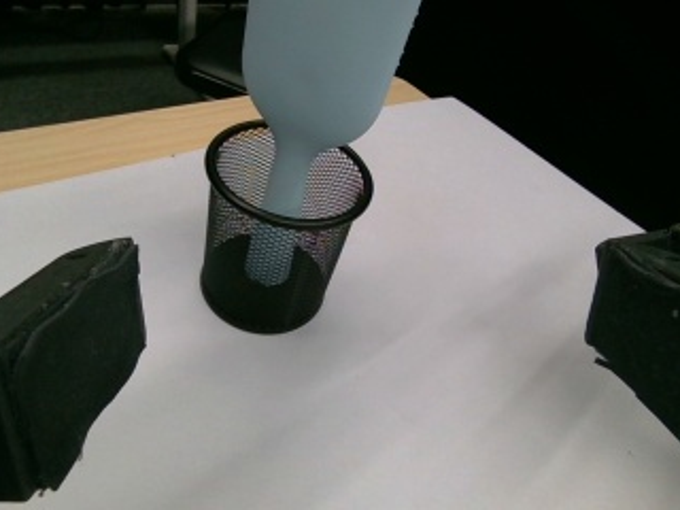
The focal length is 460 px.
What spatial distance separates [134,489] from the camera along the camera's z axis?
21.0cm

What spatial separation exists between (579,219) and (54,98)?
1547mm

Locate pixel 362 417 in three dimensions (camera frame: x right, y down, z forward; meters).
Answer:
(0.013, 0.094, 0.266)

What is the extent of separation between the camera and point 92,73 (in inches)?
61.81

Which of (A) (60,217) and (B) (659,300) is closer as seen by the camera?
(B) (659,300)

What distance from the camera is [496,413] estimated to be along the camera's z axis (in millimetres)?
292

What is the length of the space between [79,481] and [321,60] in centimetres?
21.7

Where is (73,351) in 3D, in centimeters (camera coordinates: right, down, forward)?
(-4.0, 1.5, 6.9)

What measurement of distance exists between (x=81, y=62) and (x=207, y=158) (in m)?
1.718

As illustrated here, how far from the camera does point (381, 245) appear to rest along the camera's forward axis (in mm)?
373

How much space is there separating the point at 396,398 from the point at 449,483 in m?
0.054

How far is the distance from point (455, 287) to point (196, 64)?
825 millimetres

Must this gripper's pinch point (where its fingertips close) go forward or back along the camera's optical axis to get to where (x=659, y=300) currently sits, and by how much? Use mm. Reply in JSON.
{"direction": "back", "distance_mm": 35}

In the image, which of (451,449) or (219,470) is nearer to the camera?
(219,470)

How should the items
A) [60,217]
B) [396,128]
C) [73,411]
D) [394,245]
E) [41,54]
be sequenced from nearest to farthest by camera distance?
1. [73,411]
2. [60,217]
3. [394,245]
4. [396,128]
5. [41,54]

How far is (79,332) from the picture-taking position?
70mm

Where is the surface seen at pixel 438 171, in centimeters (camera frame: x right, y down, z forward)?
(10.1, -8.6, 47.3)

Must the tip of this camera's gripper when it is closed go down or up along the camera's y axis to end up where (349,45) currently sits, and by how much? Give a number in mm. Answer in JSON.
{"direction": "up", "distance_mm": 89}

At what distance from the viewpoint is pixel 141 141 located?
41.5 cm

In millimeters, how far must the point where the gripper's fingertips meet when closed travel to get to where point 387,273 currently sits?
243

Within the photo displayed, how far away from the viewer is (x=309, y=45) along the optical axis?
0.636ft

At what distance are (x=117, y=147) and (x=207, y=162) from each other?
218 millimetres

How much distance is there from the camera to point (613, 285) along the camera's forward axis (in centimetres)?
8.6

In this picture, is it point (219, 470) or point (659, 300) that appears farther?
point (219, 470)

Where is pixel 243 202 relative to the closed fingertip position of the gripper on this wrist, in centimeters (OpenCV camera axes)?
(-5.5, -2.7, 10.7)

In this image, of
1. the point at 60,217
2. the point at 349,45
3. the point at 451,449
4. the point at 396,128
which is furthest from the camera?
the point at 396,128

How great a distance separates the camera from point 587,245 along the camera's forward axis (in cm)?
45.2
